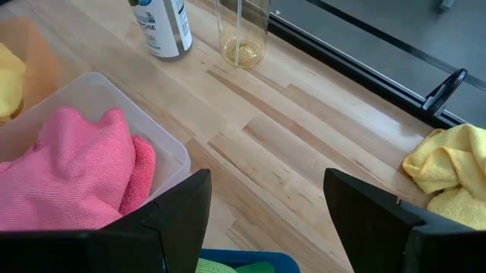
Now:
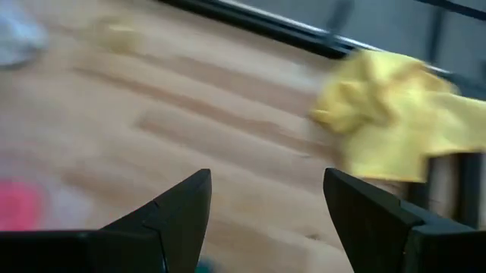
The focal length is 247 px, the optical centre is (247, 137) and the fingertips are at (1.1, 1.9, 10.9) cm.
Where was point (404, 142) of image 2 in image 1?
out of view
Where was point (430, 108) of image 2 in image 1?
out of view
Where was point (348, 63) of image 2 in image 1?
[450, 132]
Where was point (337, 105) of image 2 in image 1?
[431, 165]
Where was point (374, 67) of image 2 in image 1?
[480, 142]
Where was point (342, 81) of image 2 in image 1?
[441, 146]
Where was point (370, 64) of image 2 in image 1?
[476, 137]
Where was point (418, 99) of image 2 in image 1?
out of view
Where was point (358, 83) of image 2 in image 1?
[460, 151]
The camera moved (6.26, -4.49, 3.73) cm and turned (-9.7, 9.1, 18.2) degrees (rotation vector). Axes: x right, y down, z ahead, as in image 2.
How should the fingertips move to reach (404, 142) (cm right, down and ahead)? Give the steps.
Match in image 1: out of view, so can't triangulate
Depth by eye ≈ 26.8 cm
Right of the camera ≈ 17.2 cm
Down from the camera ≈ 0.6 cm
From the fingertips = (right, down, depth) - fingertips = (17.2, 0.6, 26.8) - (1.1, 1.9, 10.9) = (16.1, -1.3, 15.9) cm
Between the fingers? no
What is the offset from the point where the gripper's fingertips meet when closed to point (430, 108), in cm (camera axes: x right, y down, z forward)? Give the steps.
Match in image 1: out of view, so can't triangulate
Depth by eye ≈ 27.4 cm
Right of the camera ≈ 20.6 cm
Down from the camera ≈ -3.3 cm
From the fingertips = (right, down, depth) - fingertips = (20.6, -3.3, 27.4) - (1.1, 1.9, 10.9) = (19.5, -5.2, 16.5) cm
Between the fingers? no
